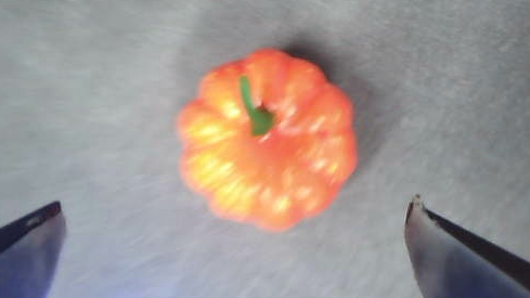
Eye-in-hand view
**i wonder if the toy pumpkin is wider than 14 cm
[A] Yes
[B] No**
[B] No

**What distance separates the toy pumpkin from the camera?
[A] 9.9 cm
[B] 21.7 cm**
[B] 21.7 cm

